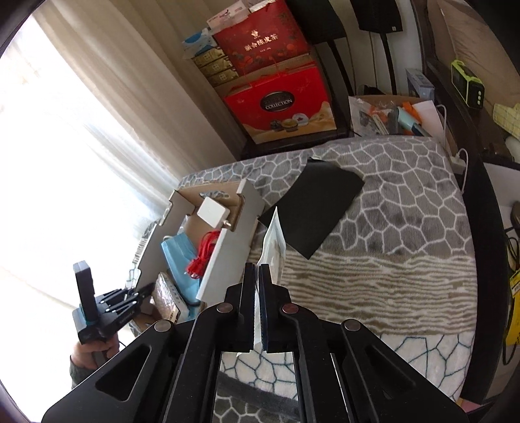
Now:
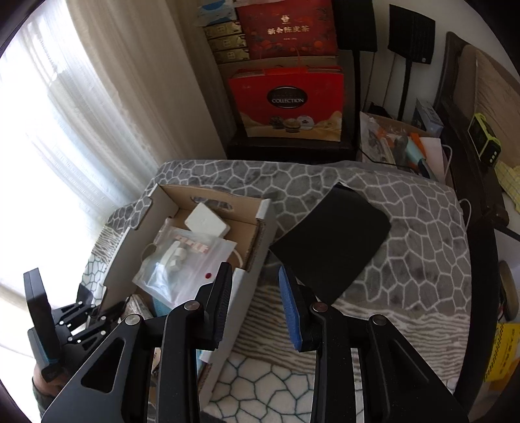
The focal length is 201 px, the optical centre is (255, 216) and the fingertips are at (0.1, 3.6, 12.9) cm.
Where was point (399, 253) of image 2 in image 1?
[374, 204]
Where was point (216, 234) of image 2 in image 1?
[219, 217]
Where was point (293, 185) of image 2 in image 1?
[277, 170]
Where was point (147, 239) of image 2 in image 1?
[171, 232]
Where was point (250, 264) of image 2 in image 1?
[235, 226]
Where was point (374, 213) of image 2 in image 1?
[345, 175]
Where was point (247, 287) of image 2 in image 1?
[236, 247]
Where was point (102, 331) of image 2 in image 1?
[134, 301]
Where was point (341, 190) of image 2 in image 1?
[314, 163]
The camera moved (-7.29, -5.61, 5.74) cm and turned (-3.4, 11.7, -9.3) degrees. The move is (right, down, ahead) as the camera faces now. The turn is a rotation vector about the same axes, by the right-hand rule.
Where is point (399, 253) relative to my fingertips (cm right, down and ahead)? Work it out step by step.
Match in image 1: (374, 204)
Lens distortion: too large to triangulate
Estimated depth ≈ 20.3 cm
Right of the camera ≈ 18.4 cm
Down from the camera ≈ 4.8 cm
From the fingertips = (right, down, depth) − fingertips = (18.4, 4.8, 20.3) − (0.1, 3.6, 12.9) = (18.3, 1.2, 7.4) cm
Between the fingers? no
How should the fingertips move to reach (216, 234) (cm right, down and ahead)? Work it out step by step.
Match in image 1: (219, 217)
Lens distortion: small
Corrected for the turn = (219, 217) rotated by (3.4, -11.7, 9.3) degrees = (176, 195)
Disparity in x = 176 − 216 = -40 px
Pixels from centre = 176 − 255 = -79 px
Depth = (focal length × move right − pixels from centre × move ahead) / disparity = (201 × (-7.29) − (-79) × 5.74) / (-40) = (-1465.29 − (-453.46)) / (-40) = -1011.83 / (-40) = 25.3 cm
Right of the camera = (x − centre x) × depth / focal length = (216 − 255) × 25.3 / 201 = -4.9 cm
Down from the camera = (y − centre y) × depth / focal length = (234 − 216) × 25.3 / 201 = 2.3 cm
From the fingertips = (right, down, depth) − fingertips = (-4.9, 2.3, 25.3) − (0.1, 3.6, 12.9) = (-5.0, -1.3, 12.4) cm
Between the fingers? no
